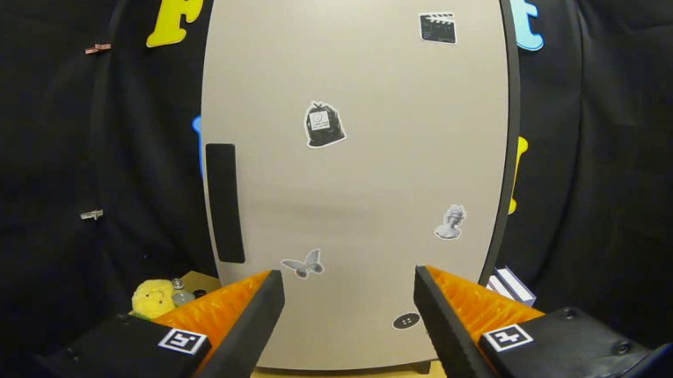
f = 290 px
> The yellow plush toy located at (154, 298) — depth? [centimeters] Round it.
53
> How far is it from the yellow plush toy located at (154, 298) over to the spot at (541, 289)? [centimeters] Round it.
120
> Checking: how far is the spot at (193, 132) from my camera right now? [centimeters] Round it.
74
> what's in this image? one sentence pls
A two-fingered gripper with orange pads faces a beige door-like panel that has a black handle and several grey stickers, with black fabric on both sides.
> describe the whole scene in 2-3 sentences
A light beige panel with a dark handle on its left side fills the middle of the view, decorated with black-and-white stickers including a clapperboard, a butterfly, a bust and a button. Black cloth hangs on either side, with colorful letter-like shapes in yellow and blue partly visible near the panel's edges. Two black gripper fingers with orange inner surfaces and square markers reach in from the bottom, and a yellow plush toy sits at the lower left.
